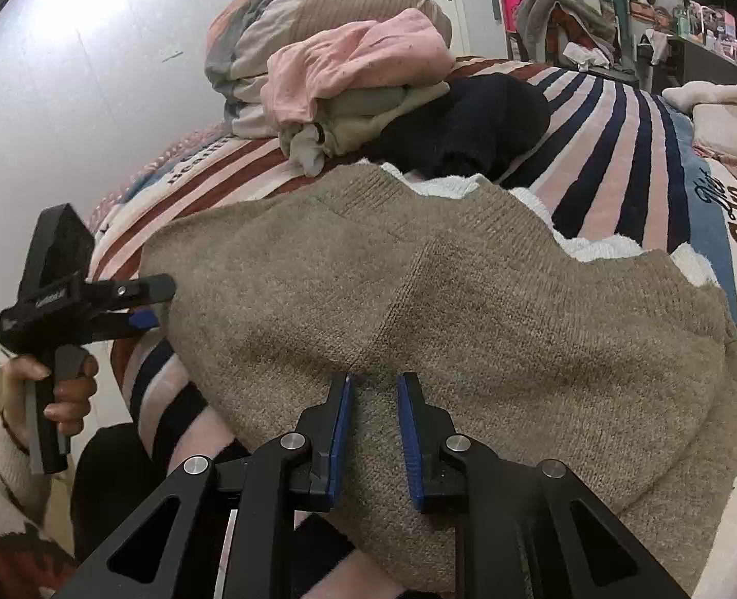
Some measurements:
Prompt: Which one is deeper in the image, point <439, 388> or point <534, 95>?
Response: Point <534, 95>

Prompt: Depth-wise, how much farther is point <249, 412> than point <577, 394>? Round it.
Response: 4 centimeters

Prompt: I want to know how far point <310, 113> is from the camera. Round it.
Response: 34 centimeters

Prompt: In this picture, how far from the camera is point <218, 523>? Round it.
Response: 5 centimeters

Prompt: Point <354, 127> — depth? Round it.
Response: 37 centimeters

